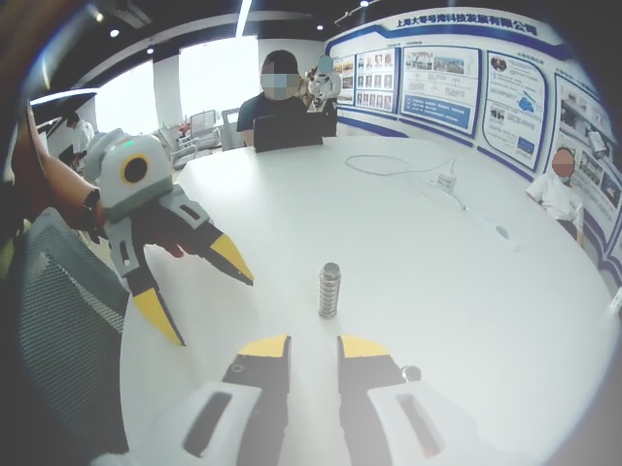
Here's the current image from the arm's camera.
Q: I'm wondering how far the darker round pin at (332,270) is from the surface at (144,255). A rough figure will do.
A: 15 cm
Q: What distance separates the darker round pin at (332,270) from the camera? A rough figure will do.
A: 13 cm
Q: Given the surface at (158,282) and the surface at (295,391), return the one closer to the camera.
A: the surface at (295,391)
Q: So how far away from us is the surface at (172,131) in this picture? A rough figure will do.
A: 297 cm
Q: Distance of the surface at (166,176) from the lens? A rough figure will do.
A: 14 cm
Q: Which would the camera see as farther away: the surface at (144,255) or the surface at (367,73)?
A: the surface at (367,73)
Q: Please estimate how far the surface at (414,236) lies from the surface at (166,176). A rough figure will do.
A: 30 cm
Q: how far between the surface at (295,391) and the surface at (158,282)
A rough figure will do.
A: 19 cm
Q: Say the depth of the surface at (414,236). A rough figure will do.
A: 26 cm
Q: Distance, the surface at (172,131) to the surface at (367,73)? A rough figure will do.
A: 384 cm
